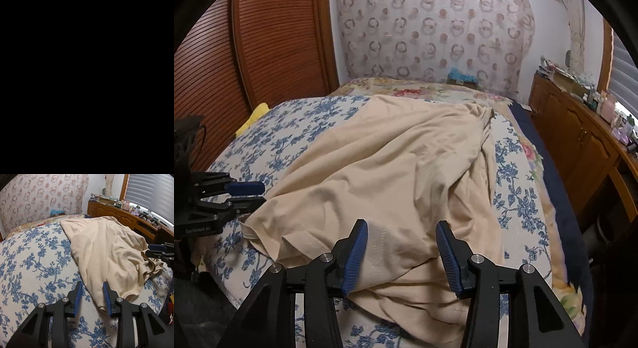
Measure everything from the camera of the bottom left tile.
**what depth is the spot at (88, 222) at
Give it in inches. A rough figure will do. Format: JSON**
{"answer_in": 12}

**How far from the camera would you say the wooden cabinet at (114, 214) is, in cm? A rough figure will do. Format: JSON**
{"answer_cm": 139}

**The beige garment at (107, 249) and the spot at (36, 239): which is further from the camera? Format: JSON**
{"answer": "spot at (36, 239)"}

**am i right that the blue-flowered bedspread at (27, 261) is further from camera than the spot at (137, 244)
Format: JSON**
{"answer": false}

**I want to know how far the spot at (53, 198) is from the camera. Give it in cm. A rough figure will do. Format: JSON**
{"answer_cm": 141}

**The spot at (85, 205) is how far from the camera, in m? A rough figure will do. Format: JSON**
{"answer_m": 1.94}

